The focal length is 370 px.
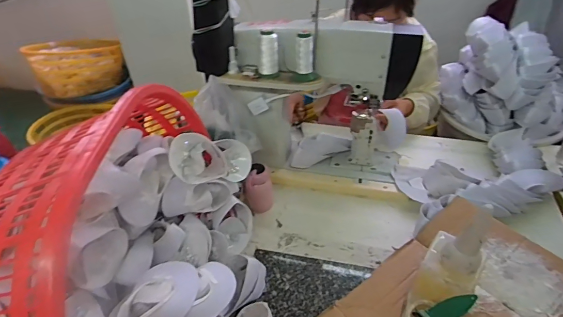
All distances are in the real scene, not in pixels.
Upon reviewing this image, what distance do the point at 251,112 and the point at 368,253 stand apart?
0.512 metres

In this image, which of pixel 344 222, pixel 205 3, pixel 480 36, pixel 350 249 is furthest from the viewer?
pixel 480 36

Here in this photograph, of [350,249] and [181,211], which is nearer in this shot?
[181,211]

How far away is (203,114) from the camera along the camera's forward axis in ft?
3.452

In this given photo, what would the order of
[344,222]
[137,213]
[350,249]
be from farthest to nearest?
[344,222] > [350,249] > [137,213]

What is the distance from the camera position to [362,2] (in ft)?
3.869

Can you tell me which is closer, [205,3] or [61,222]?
[61,222]

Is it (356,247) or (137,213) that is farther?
(356,247)

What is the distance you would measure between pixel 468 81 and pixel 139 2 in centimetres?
188.7

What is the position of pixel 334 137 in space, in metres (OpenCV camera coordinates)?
(0.181, -0.071, 1.256)

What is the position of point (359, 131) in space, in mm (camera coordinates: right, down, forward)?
(245, -84, 1170)

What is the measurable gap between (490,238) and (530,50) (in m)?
0.837

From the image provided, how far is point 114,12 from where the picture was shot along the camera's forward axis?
7.600 feet

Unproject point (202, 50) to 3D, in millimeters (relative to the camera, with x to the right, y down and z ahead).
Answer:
(-218, -298, 1027)

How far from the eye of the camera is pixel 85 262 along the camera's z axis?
0.640m

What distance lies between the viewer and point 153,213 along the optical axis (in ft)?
2.558

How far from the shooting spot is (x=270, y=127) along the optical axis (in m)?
1.147

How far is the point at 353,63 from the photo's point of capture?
1027mm

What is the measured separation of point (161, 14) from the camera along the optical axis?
7.430 feet

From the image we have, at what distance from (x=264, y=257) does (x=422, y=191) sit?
1.849 feet

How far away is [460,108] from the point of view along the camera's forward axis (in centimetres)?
145.8

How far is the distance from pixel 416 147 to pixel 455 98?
12.80 inches

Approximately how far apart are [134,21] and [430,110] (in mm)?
1861
